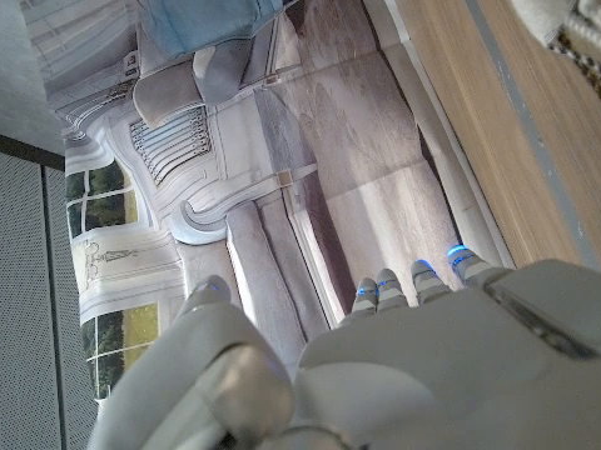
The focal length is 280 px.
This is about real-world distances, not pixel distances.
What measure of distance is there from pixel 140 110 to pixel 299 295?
0.506 meters

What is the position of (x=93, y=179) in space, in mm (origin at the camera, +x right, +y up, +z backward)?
(-520, 104, -742)

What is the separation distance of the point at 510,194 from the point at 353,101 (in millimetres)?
278

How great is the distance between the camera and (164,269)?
0.642 m

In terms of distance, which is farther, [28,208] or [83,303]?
[28,208]

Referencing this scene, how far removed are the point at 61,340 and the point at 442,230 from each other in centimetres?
146.6

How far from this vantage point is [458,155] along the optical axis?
0.402m

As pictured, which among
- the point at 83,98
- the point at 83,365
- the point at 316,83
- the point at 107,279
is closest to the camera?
the point at 316,83

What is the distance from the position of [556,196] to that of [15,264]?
1.601m

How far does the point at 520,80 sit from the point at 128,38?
0.897m

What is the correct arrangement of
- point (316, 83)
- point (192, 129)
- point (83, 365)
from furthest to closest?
point (83, 365), point (192, 129), point (316, 83)

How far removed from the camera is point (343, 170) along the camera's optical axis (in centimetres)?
44.9

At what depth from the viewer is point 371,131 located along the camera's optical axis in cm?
45.0

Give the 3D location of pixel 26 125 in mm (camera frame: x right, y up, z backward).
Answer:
(-1110, 369, -1225)

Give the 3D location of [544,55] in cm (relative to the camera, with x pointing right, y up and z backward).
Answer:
(17.9, 11.4, -19.8)

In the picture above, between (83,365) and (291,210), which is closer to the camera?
(291,210)

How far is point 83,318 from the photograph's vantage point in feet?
2.090

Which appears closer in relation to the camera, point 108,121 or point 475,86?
point 475,86

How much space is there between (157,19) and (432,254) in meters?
0.846

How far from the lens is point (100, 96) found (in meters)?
0.722

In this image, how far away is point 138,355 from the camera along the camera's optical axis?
0.576 meters

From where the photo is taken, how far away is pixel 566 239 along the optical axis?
0.748 ft

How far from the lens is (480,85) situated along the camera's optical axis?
304 millimetres
